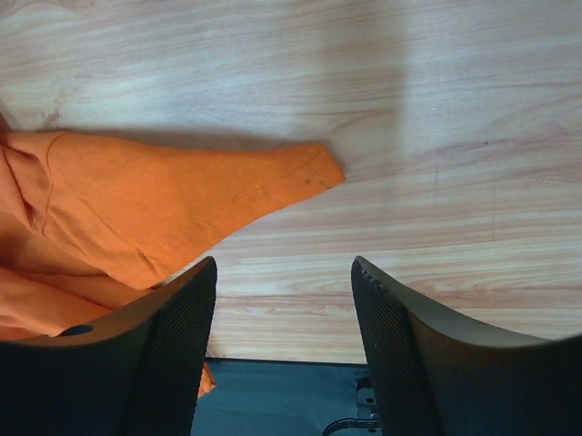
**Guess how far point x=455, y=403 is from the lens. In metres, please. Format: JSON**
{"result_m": 0.06}

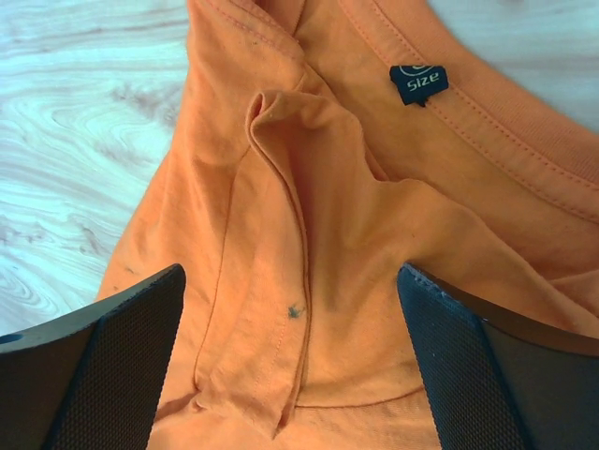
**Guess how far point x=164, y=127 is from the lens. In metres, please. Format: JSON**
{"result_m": 0.21}

